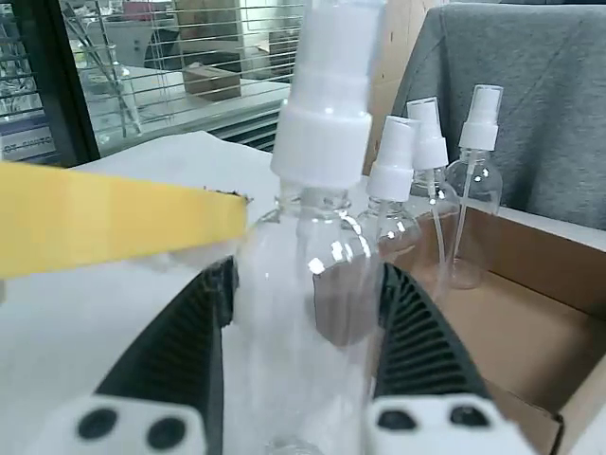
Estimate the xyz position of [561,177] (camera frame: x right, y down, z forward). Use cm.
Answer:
(24.0, -4.8, 41.1)

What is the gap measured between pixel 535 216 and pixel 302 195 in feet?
1.338

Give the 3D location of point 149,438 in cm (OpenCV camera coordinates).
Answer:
(-2.7, 3.5, 7.1)

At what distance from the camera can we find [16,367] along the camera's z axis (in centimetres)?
29.4

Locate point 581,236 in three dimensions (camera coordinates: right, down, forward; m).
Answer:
(0.260, 0.008, 0.413)

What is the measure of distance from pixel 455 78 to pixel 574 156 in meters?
0.146

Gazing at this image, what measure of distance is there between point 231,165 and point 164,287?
351mm

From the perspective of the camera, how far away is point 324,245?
0.369 ft

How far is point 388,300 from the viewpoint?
0.397 ft

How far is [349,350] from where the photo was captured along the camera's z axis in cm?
12.6

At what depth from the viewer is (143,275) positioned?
40.0 cm

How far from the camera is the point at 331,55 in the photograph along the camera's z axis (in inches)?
3.90

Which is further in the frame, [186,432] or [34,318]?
[34,318]

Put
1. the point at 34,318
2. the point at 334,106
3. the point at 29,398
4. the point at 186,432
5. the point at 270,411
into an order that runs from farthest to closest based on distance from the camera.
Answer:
the point at 34,318 > the point at 29,398 > the point at 270,411 > the point at 334,106 > the point at 186,432

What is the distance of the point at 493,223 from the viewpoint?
329 millimetres

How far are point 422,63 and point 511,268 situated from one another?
0.265m

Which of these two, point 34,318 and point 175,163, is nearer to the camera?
point 34,318

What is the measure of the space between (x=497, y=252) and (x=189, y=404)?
319 mm

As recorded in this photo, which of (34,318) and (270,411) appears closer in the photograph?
(270,411)

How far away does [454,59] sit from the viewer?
46.0 cm

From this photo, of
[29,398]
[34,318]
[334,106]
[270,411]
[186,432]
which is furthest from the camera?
[34,318]

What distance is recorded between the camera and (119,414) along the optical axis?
0.075m

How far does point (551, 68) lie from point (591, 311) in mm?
219
